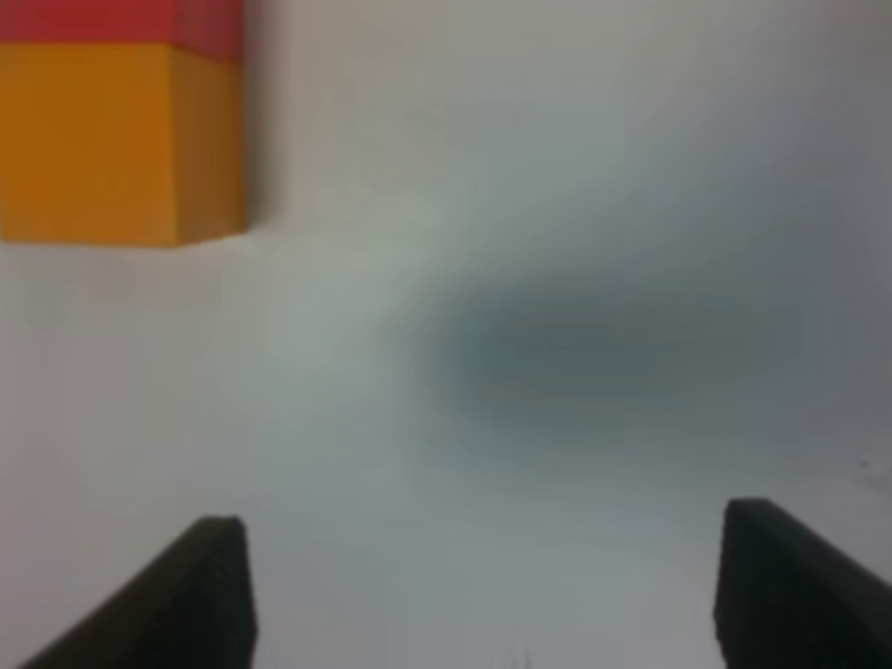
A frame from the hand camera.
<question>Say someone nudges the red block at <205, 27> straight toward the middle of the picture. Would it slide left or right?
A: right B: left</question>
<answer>A: right</answer>
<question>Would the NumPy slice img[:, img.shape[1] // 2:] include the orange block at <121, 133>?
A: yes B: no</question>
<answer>B: no</answer>
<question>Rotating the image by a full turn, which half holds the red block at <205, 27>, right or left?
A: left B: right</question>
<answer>A: left</answer>
